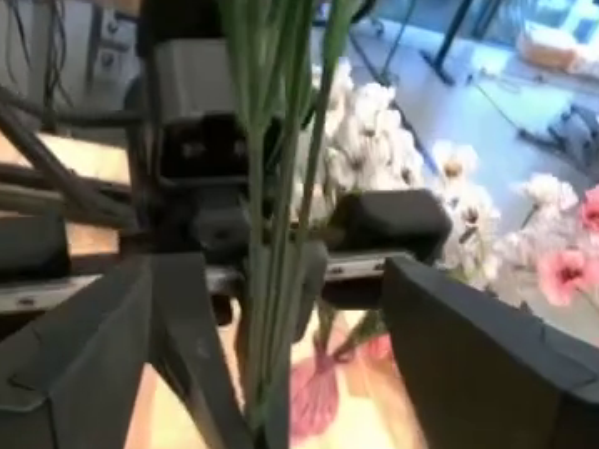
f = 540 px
Q1. Find the true width of the pink flower at (571, 271). In cm, please. Return JSON.
A1. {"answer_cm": 3.1}

